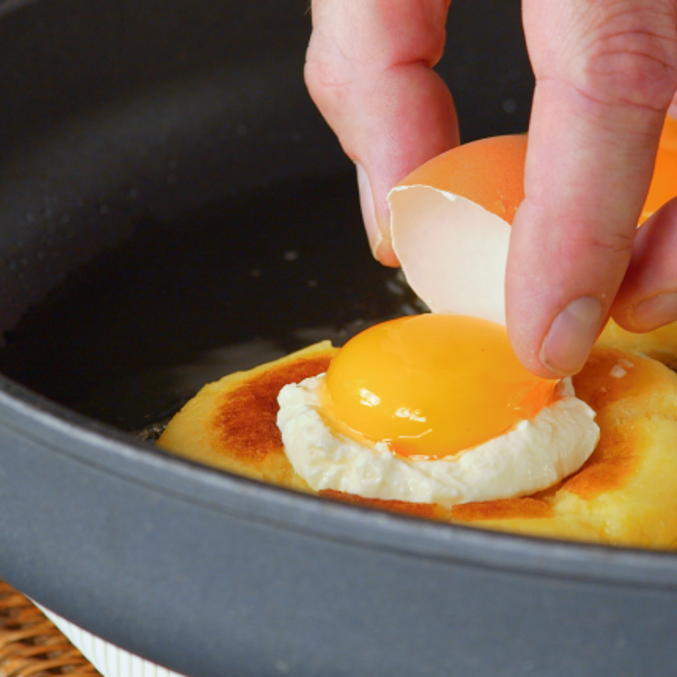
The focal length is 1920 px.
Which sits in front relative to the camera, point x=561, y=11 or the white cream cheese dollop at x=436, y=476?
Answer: Point x=561, y=11.
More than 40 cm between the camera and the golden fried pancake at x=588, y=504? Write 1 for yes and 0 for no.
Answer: 0
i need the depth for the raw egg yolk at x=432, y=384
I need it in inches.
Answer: About 12.6 in.
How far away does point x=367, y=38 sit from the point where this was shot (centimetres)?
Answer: About 32.4 cm.
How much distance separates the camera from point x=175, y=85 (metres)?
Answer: About 0.432 m.
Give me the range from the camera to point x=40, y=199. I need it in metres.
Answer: About 0.401 m.
